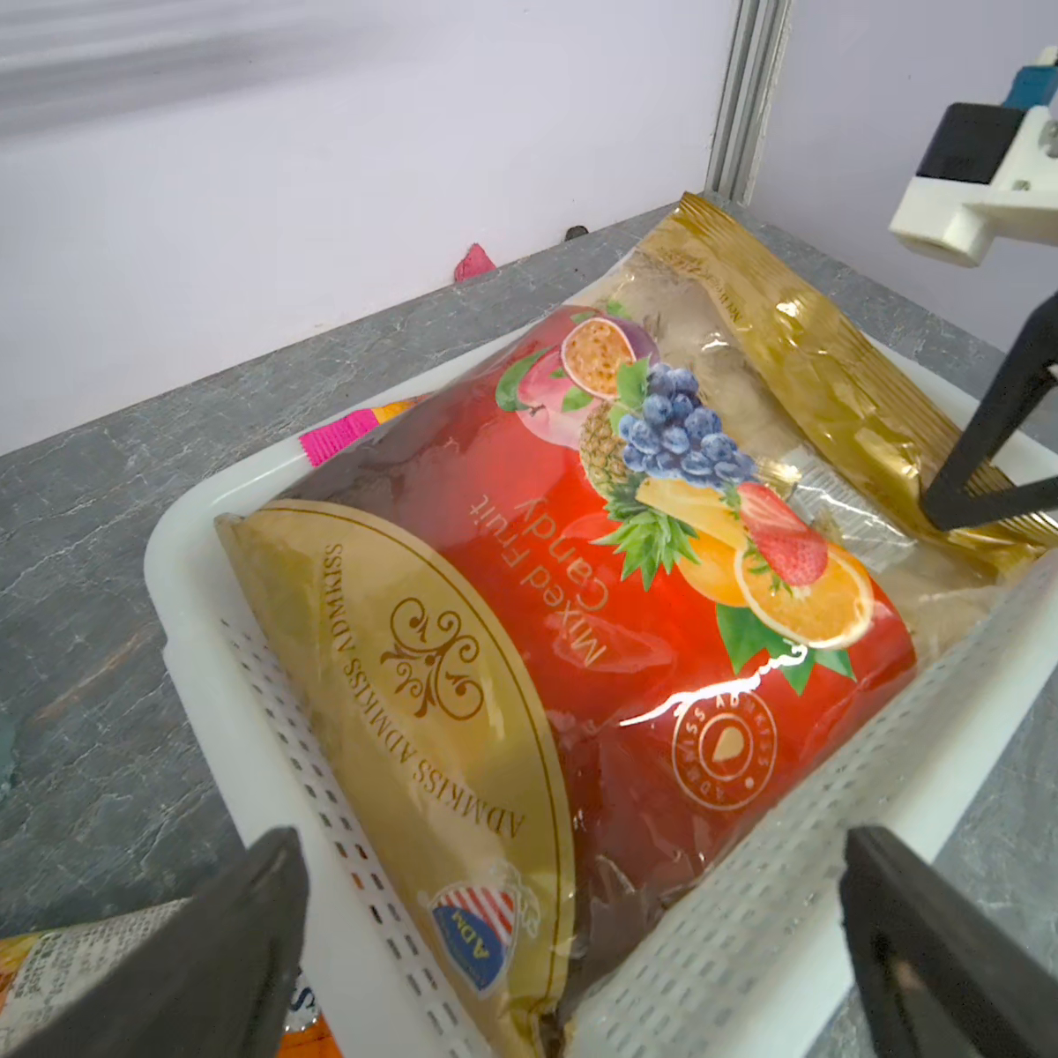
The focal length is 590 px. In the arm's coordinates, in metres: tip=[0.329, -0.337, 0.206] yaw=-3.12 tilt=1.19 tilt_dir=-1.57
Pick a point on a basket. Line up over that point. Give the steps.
Basket: pixel (728, 943)
Where the gripper would land: (553, 944)
Gap right in the picture ~ 0.055 m
Gap up in the picture ~ 0.005 m
Picture right, in the arm's axes = (cos(yaw), sin(yaw)) = (cos(-3.12), sin(-3.12)) = (-1.000, -0.022)
Picture up, in the arm's axes = (-sin(yaw), cos(yaw)) = (0.022, -1.000)
Move = gap right * picture right + gap up * picture up = 0.055 * (-1.000, -0.022) + 0.005 * (0.022, -1.000) = (-0.055, -0.006) m
Target = tip + move = (0.329, -0.337) + (-0.055, -0.006) = (0.274, -0.343) m
Distance to move = sqrt((-0.055)**2 + (-0.006)**2) = 0.055 m
Already lined up (within 0.02 m)? 0.055 >= 0.02, so no
